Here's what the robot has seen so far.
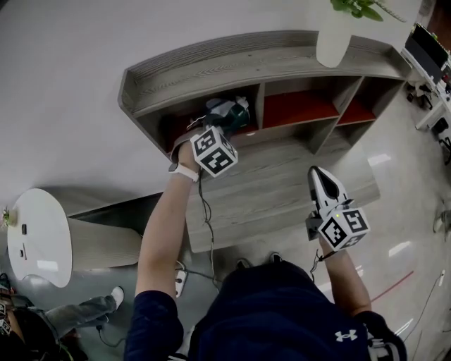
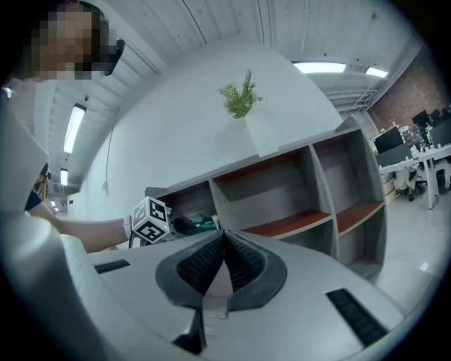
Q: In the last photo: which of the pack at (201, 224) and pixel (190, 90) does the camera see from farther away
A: Pixel (190, 90).
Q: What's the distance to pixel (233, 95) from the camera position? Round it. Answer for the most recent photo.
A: About 0.31 m.
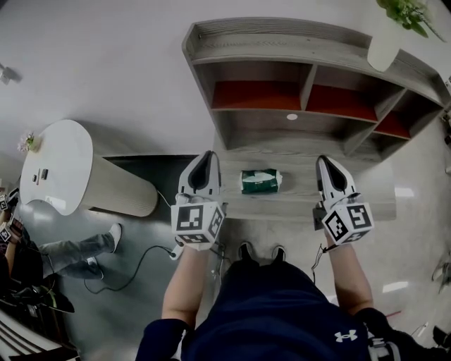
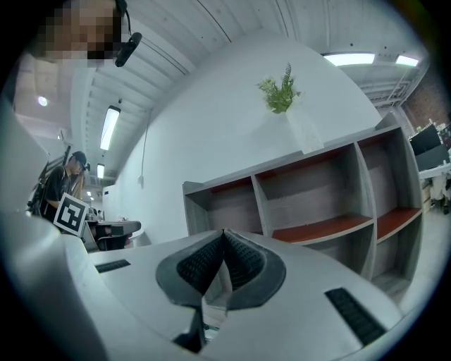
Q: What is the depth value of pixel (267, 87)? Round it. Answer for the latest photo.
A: About 0.29 m.
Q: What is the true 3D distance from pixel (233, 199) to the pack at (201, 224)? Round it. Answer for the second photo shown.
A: About 0.15 m.
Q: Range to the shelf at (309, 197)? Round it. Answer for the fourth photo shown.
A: About 0.32 m.
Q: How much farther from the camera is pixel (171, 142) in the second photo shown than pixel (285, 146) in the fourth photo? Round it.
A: 0.18 m.
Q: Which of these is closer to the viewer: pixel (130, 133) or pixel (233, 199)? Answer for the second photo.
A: Pixel (233, 199).
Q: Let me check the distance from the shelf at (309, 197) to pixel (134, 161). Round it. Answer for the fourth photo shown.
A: About 2.09 m.
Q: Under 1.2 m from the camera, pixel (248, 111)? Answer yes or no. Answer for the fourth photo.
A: Yes.
